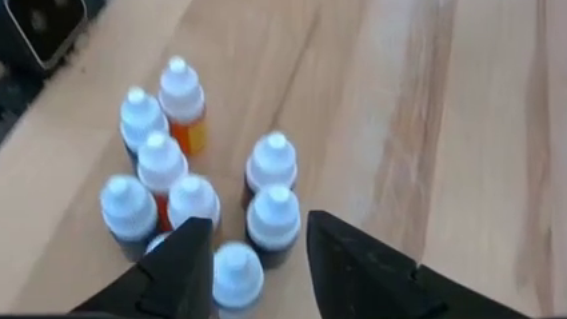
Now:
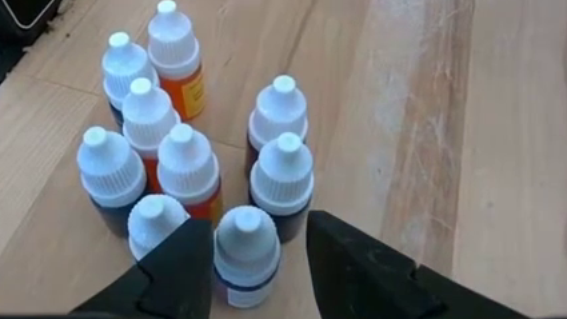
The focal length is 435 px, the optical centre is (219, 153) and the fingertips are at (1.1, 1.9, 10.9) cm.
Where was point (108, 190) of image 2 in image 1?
[126, 226]
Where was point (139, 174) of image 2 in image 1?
[152, 211]
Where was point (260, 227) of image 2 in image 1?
[246, 264]
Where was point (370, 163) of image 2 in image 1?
[351, 195]
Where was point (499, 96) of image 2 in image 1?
[467, 136]
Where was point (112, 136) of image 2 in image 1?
[132, 185]
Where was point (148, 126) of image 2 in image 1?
[161, 173]
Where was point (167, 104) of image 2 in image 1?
[177, 153]
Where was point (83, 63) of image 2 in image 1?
[98, 99]
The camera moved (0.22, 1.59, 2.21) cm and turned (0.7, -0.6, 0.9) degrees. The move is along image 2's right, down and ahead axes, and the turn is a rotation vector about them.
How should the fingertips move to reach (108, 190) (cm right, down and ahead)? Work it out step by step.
Same point in image 1: (126, 226)
Lens distortion: small
Corrected for the turn = (126, 226) rotated by (-0.7, 0.6, -0.9) degrees = (132, 233)
Disparity in y = 233 - 190 = 43 px
Pixels from centre = 233 - 153 = 80 px
Depth = (focal length * move down - pixels from centre * move ahead) / disparity = (435 * 1.59 - 80 * 2.21) / 43 = (691.65 - 176.8) / 43 = 514.85 / 43 = 12.0 cm
Right of the camera = (x - centre x) * depth / focal length = (108 - 219) * 12.0 / 435 = -3.1 cm
Down from the camera = (y - centre y) * depth / focal length = (190 - 153) * 12.0 / 435 = 1.0 cm
From the fingertips = (right, down, depth) - fingertips = (-3.1, 1.0, 12.0) - (1.1, 1.9, 10.9) = (-4.2, -0.9, 1.1) cm
Between the fingers? maybe
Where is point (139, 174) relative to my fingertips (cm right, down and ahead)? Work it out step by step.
Same point in image 1: (152, 211)
Lens distortion: small
Corrected for the turn = (152, 211) rotated by (-0.7, 0.6, -0.9) degrees = (158, 217)
Disparity in y = 217 - 174 = 43 px
Pixels from centre = 217 - 153 = 64 px
Depth = (focal length * move down - pixels from centre * move ahead) / disparity = (435 * 1.59 - 64 * 2.21) / 43 = (691.65 - 141.44) / 43 = 550.21 / 43 = 12.8 cm
Right of the camera = (x - centre x) * depth / focal length = (139 - 219) * 12.8 / 435 = -2.4 cm
Down from the camera = (y - centre y) * depth / focal length = (174 - 153) * 12.8 / 435 = 0.6 cm
From the fingertips = (right, down, depth) - fingertips = (-2.4, 0.6, 12.8) - (1.1, 1.9, 10.9) = (-3.5, -1.3, 1.9) cm
Between the fingers? no
